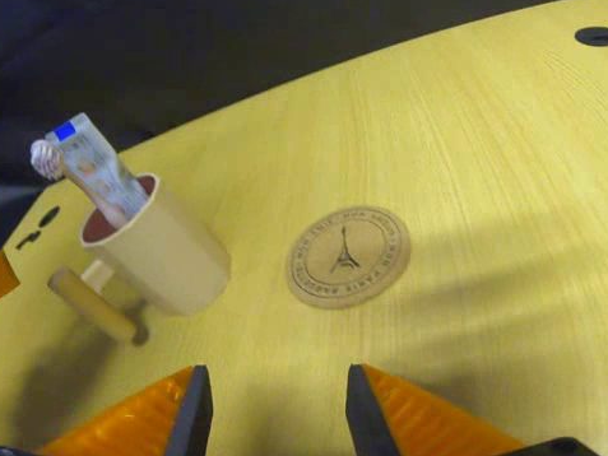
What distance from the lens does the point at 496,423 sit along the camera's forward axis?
149 millimetres

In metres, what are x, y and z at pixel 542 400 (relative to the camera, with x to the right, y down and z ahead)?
(0.107, 0.089, 0.144)

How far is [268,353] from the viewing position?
0.775ft

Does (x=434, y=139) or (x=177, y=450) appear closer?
(x=177, y=450)

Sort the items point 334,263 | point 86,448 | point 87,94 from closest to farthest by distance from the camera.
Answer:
point 86,448 → point 334,263 → point 87,94

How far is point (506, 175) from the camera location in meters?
0.246

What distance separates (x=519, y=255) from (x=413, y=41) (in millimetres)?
370

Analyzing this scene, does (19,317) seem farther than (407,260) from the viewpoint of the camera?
Yes

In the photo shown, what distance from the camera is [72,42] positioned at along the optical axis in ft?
1.375

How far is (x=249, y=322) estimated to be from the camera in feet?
0.859

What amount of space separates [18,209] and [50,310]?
1.531ft

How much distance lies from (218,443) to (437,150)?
0.889 ft

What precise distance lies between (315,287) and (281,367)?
6.2 cm

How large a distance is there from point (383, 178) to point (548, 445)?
0.252m

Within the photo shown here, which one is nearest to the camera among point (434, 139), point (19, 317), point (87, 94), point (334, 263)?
point (334, 263)

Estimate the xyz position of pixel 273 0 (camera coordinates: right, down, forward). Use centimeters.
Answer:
(-3.0, -29.4, 40.2)

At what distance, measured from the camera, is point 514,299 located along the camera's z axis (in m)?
0.188

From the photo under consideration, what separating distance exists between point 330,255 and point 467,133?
0.152 metres

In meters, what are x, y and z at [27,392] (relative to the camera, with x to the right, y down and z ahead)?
(-0.264, 0.194, 0.305)

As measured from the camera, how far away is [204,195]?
41.2 cm

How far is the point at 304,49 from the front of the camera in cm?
46.7

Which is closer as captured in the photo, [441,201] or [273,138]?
[441,201]

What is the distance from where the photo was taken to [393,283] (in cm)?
23.3
